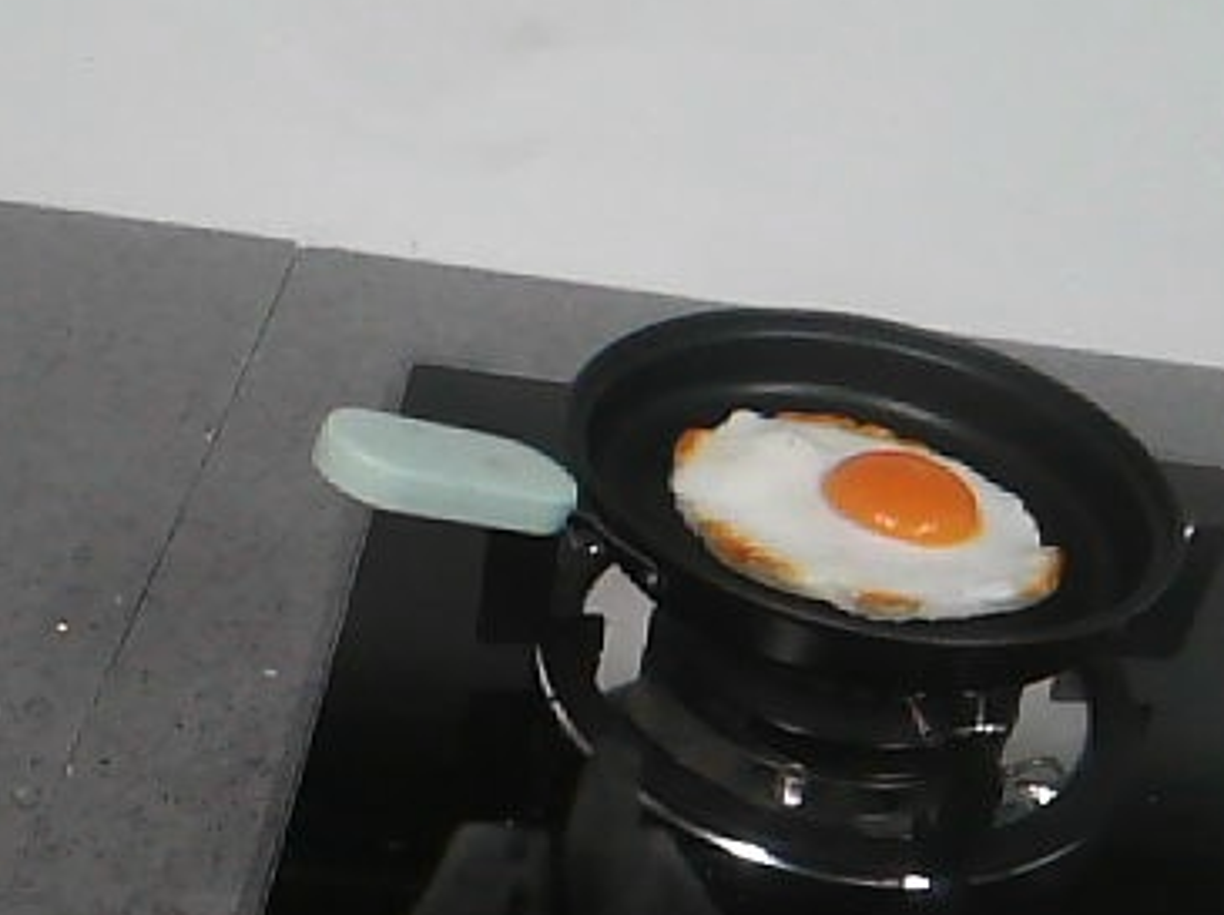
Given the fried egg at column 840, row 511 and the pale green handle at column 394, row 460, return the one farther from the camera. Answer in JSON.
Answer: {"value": "fried egg"}
